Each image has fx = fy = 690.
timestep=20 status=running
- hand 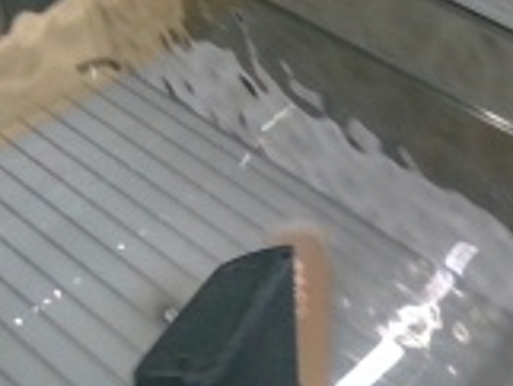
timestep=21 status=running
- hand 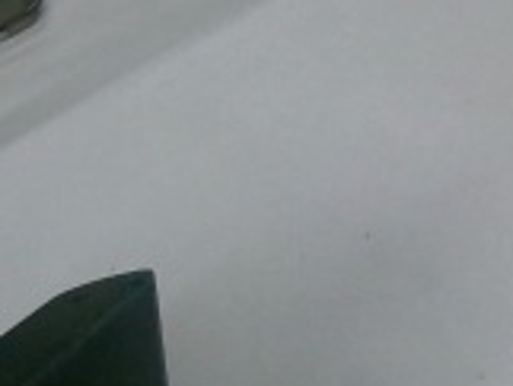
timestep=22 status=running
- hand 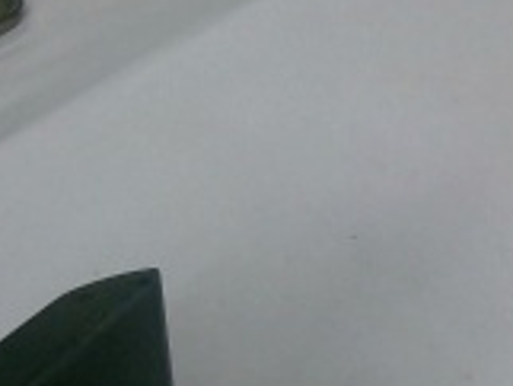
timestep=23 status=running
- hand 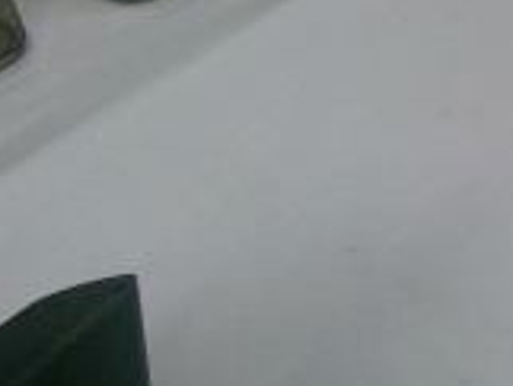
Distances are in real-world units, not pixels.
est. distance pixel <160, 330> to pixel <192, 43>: 9.3 centimeters
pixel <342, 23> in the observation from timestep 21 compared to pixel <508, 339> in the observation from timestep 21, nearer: pixel <508, 339> in the observation from timestep 21
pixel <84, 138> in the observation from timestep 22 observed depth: 17.6 centimeters
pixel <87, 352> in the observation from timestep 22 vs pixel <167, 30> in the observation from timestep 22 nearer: pixel <87, 352> in the observation from timestep 22
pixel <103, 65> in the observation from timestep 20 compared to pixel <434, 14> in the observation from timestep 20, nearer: pixel <434, 14> in the observation from timestep 20
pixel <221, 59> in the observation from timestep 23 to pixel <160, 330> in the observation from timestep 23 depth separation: 5.6 centimeters
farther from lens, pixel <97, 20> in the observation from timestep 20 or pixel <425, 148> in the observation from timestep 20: pixel <97, 20> in the observation from timestep 20
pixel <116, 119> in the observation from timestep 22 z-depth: 17.9 centimeters
